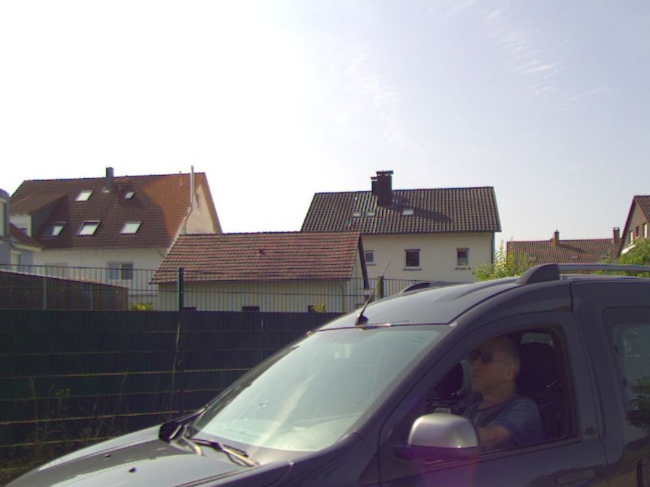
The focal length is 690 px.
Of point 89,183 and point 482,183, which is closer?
point 482,183

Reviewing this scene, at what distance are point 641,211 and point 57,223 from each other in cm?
4132

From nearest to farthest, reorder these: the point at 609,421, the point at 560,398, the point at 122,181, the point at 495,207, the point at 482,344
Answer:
1. the point at 609,421
2. the point at 560,398
3. the point at 482,344
4. the point at 495,207
5. the point at 122,181

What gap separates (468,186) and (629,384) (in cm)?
4699

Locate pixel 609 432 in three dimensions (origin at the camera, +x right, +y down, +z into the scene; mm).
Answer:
(1094, 695, 2562)

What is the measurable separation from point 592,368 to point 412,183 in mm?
47637

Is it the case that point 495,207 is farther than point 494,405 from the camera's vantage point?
Yes

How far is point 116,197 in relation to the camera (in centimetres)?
5160

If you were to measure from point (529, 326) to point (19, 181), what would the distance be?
57.8 m

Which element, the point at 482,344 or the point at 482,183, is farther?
the point at 482,183

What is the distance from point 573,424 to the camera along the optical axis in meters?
2.61

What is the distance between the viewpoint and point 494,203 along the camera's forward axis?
46163 millimetres

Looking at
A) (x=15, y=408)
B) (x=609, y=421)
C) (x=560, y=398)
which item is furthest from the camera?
(x=15, y=408)

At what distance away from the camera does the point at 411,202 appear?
47.6 metres

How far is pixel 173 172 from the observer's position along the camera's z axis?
53607 millimetres

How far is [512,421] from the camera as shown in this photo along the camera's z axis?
2628 millimetres

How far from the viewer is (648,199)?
165 ft

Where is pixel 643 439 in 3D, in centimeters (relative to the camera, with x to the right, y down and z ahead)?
(141, 83, 295)

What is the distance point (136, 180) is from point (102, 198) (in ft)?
9.83

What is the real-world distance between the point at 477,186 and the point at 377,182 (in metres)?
7.13

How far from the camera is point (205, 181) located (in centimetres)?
5455

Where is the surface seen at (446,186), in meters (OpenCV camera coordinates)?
(8.76, -3.89, 49.89)

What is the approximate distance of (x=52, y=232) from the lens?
4887 centimetres
